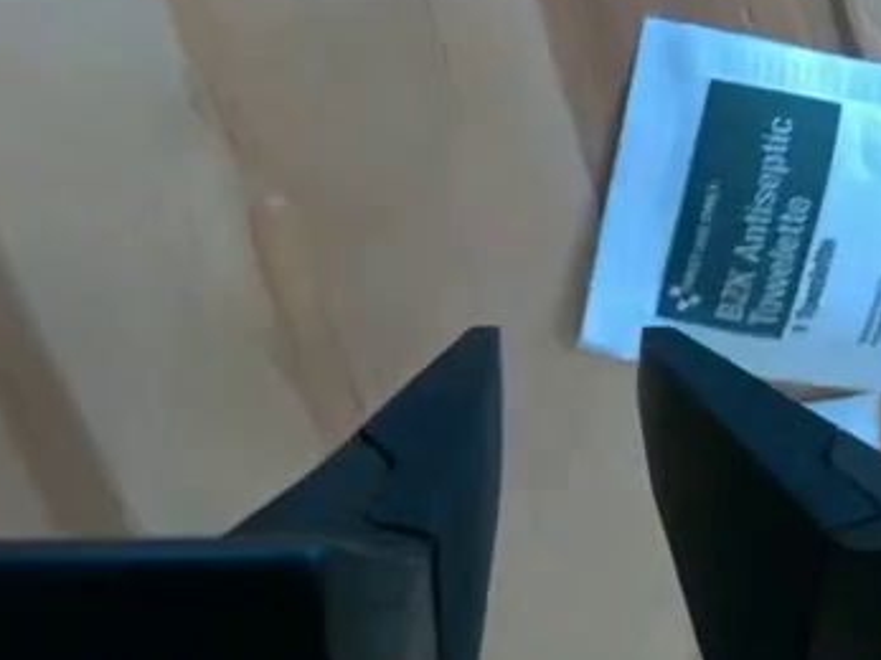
**Along the gripper's forward direction, how far do the fingertips have left to the white packet near (806, 156)? [millimetres] Just the number.**
30

**Please give the horizontal and the vertical move that line up the jaws with the white packet near (806, 156). [millimetres]**
right by 39; up by 19

